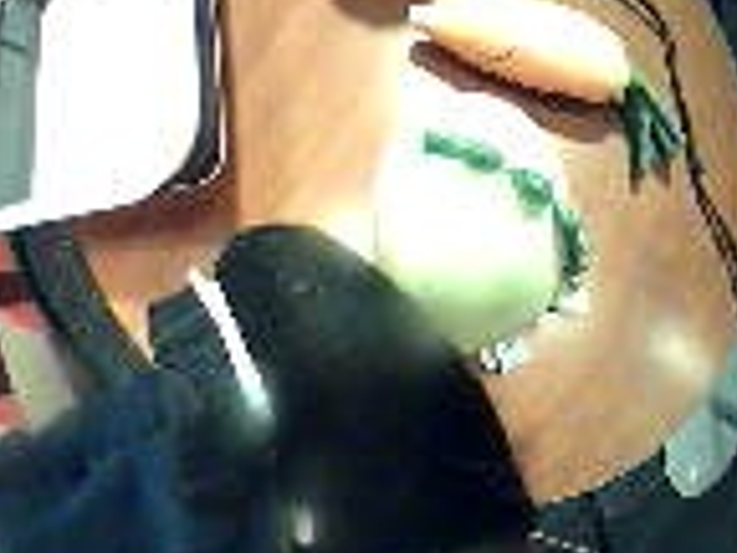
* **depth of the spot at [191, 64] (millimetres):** 195
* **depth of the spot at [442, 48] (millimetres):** 302
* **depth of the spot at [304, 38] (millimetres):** 315
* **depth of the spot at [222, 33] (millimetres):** 327
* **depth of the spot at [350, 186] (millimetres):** 308
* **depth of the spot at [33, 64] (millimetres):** 321
